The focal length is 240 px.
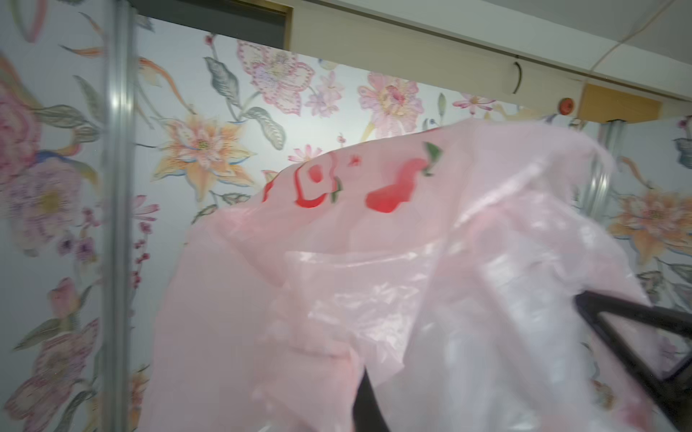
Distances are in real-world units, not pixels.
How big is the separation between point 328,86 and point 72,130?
1.552ft

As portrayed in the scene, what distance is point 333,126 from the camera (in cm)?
57.4

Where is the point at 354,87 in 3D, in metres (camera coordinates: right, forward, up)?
(0.026, 0.563, 0.266)

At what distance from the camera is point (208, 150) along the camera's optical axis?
1.752 ft

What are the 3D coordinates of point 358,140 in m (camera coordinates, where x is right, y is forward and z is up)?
(0.039, 0.591, 0.158)

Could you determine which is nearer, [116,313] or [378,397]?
[378,397]

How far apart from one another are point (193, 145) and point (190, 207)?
12.9cm

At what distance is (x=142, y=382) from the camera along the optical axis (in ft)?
1.935

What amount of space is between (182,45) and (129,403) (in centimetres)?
78.1

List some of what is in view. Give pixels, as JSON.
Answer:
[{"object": "film", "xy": [374, 280]}]

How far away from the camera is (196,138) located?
20.69 inches

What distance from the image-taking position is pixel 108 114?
47.2cm

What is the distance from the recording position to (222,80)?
516 millimetres

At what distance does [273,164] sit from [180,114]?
0.209 m

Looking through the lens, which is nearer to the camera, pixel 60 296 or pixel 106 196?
pixel 60 296

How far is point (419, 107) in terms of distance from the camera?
0.597m

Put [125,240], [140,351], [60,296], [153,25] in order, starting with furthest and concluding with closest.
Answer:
[140,351], [125,240], [153,25], [60,296]

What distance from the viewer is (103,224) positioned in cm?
49.7
